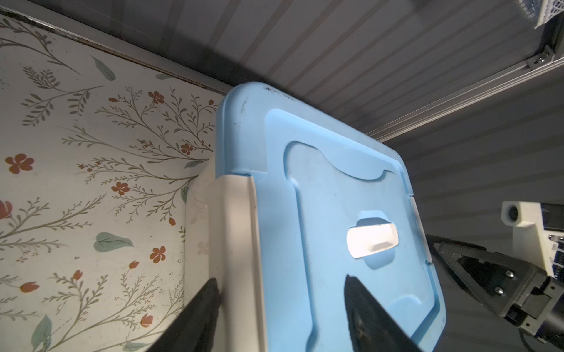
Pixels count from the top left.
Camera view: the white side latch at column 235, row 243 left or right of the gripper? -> left
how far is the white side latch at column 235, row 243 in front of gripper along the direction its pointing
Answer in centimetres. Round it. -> 2 centimetres
